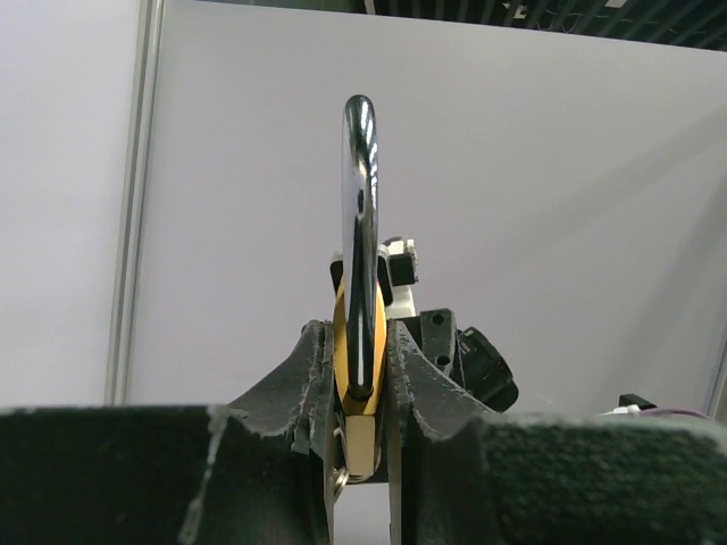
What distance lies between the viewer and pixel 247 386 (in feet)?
2.645

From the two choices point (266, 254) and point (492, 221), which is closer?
point (492, 221)

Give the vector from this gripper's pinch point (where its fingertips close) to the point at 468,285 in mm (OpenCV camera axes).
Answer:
(172, -4, 583)

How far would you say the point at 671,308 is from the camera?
696mm

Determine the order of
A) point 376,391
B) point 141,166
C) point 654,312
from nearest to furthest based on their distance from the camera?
point 376,391 < point 654,312 < point 141,166

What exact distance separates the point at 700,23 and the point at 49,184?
324.3cm

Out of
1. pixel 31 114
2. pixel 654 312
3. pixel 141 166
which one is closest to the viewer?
pixel 31 114

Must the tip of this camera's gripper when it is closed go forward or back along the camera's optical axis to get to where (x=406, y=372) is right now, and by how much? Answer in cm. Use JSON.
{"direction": "back", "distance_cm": 5.2}

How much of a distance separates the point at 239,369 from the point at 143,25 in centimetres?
61.3

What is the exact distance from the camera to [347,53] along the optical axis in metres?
0.717

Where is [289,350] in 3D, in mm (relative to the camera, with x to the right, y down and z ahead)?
(-132, 129, 788)

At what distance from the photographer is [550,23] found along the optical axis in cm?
255.6

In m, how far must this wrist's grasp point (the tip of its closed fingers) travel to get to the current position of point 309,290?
0.628

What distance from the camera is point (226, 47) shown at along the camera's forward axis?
2.432 feet

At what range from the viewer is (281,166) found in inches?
29.59

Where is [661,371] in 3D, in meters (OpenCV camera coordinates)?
(0.478, 0.152, 0.708)

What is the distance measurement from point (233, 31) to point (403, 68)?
0.294 meters

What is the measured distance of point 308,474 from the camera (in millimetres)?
72

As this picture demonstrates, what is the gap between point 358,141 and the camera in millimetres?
99

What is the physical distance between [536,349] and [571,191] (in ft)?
0.850

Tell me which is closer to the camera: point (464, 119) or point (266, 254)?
point (464, 119)

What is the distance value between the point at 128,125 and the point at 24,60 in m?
0.209

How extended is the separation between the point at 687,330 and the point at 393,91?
1.978ft

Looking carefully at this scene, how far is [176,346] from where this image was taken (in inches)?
32.10

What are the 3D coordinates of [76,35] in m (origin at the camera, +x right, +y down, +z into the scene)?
(-0.412, -0.346, 0.631)

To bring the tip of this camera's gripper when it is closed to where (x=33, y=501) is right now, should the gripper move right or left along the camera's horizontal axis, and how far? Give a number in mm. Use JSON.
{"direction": "left", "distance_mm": 23}

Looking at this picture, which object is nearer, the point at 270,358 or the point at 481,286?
the point at 481,286
